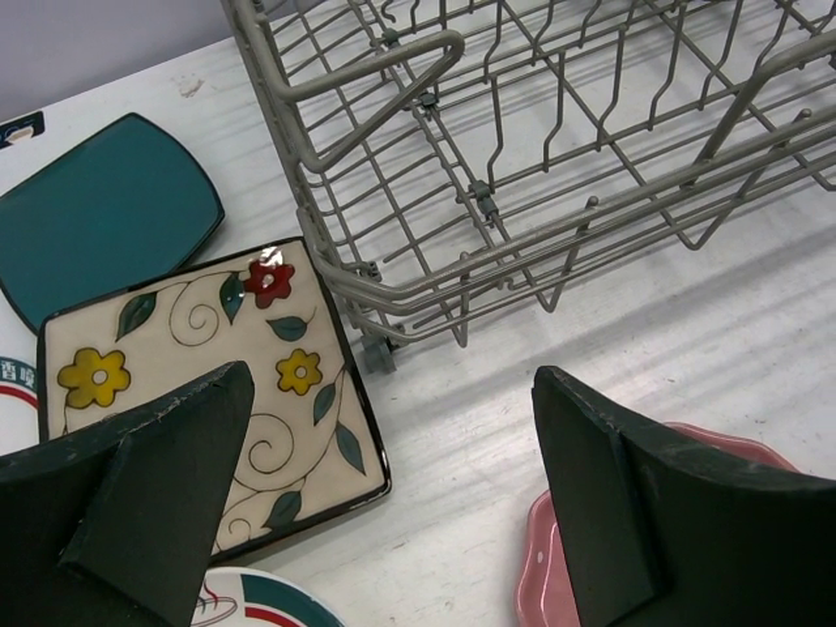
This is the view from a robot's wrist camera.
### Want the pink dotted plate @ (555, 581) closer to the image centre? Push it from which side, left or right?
right

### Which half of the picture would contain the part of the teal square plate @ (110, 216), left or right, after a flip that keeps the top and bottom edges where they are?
right

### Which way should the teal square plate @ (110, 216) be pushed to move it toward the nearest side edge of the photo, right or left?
left

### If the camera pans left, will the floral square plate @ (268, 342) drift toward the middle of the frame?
yes

